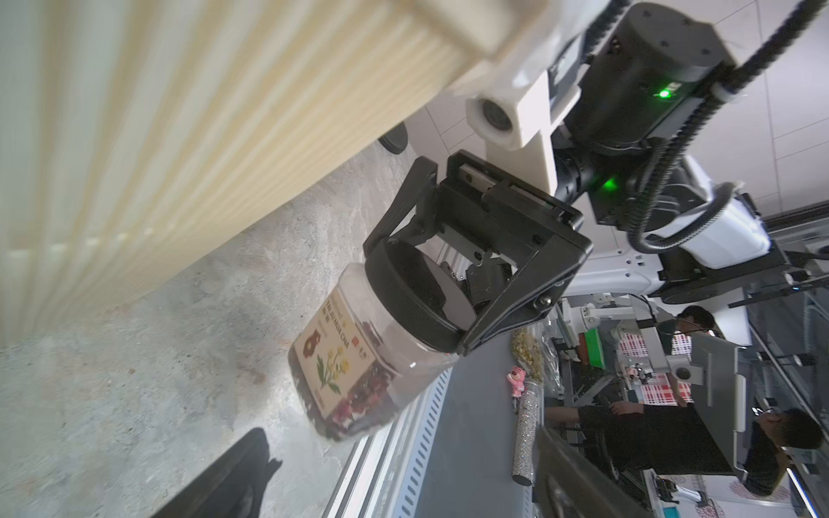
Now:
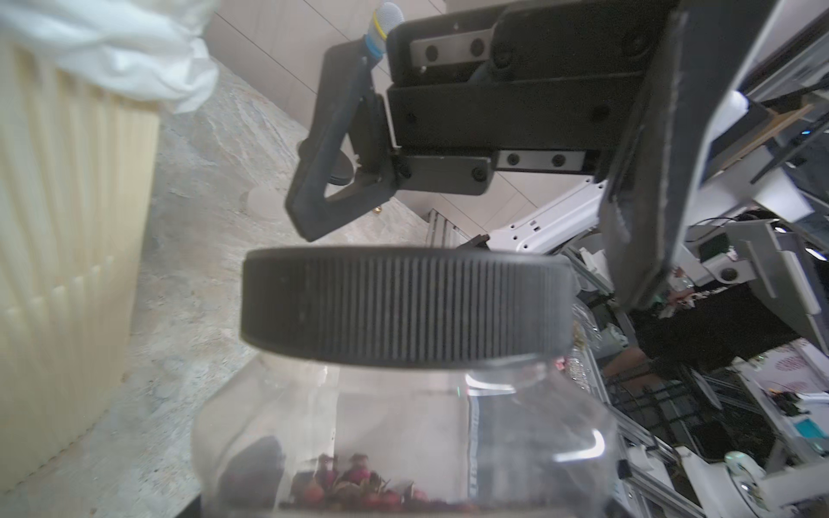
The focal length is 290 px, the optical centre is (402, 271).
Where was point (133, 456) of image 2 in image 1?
[172, 335]
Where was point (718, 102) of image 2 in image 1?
moved
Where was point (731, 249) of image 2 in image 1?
[689, 353]
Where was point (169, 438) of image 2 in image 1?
[204, 330]
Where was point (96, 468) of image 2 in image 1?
[141, 333]
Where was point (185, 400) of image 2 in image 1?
[223, 301]
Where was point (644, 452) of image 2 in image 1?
hidden
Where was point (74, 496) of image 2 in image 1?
[119, 351]
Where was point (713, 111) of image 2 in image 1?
moved
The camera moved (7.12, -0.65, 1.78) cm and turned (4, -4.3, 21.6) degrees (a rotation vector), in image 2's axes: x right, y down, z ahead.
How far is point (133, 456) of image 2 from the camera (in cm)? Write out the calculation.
Same point in image 1: (172, 335)
Lens distortion: small, but non-square pixels can throw off triangulation
Depth by eye ≈ 21.8 cm
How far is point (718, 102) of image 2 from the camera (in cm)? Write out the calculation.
Same point in image 1: it moved, so can't triangulate
Depth by eye ≈ 6.5 cm
